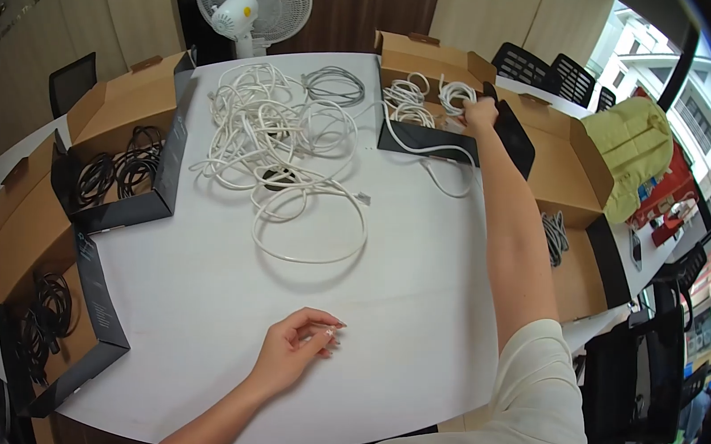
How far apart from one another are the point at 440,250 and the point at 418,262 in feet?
0.16

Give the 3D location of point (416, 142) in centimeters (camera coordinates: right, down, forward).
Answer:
(12.9, -16.6, 54.3)

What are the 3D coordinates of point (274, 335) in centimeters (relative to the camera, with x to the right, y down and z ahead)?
(-8.8, 12.5, 27.4)

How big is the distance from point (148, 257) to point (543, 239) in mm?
539

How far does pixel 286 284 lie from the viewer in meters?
0.36

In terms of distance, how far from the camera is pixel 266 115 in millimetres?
534

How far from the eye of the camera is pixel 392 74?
60.0 cm

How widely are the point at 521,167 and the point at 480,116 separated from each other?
23.2cm

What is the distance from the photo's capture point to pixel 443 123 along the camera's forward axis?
0.57m

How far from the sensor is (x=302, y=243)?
1.297ft

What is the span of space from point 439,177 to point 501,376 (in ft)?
1.29

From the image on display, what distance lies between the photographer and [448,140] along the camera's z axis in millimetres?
550

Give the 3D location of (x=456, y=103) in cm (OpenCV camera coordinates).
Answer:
(22.3, -25.7, 52.5)

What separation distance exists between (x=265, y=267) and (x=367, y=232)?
0.16 metres

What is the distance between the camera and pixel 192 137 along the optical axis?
0.51m

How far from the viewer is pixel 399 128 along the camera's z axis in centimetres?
54.7

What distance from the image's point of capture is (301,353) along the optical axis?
0.879 feet

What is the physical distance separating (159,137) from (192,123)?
0.404 ft
